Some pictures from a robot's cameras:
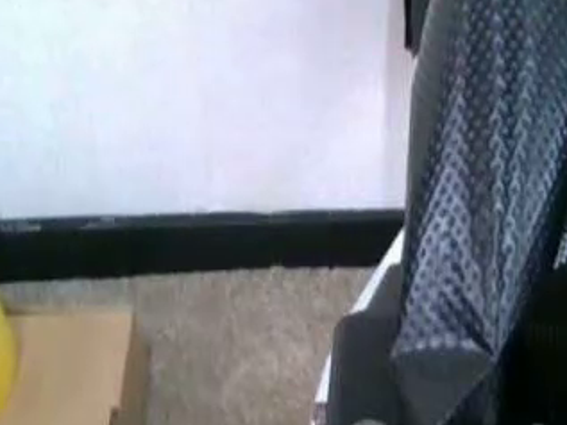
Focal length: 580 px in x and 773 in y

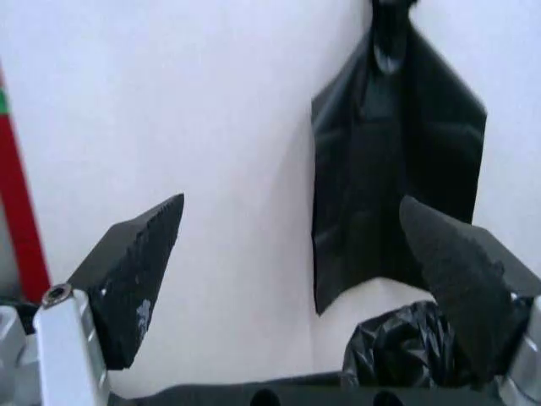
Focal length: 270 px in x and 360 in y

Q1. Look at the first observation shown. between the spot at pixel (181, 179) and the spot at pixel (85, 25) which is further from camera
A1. the spot at pixel (181, 179)

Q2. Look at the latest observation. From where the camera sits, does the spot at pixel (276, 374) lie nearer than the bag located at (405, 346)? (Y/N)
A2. N

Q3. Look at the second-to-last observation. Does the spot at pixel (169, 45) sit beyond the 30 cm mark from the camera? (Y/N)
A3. Y

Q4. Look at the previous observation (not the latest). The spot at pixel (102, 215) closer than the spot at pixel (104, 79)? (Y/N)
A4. N

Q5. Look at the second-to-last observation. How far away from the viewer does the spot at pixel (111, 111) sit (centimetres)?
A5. Its depth is about 45.7 cm.

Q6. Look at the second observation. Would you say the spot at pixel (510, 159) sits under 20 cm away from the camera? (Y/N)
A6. N

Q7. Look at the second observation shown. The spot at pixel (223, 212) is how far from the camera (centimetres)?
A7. 47.3 cm, roughly.

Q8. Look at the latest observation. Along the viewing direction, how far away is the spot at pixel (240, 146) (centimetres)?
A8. The camera is 45.1 cm from the spot at pixel (240, 146).

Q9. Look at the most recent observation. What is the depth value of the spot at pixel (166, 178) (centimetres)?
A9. About 44.8 cm from the camera.

